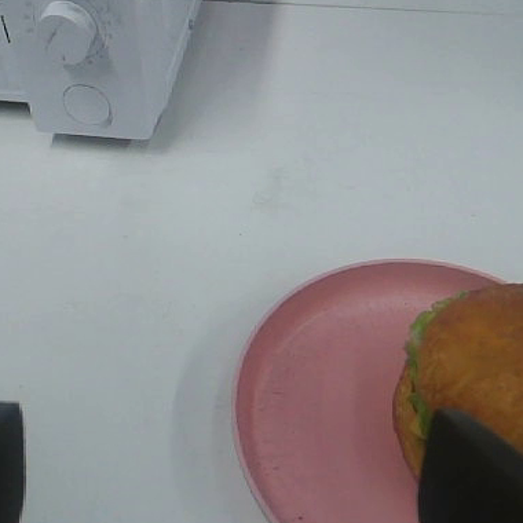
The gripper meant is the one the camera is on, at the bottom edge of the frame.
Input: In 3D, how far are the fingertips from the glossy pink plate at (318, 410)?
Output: 27.0 cm
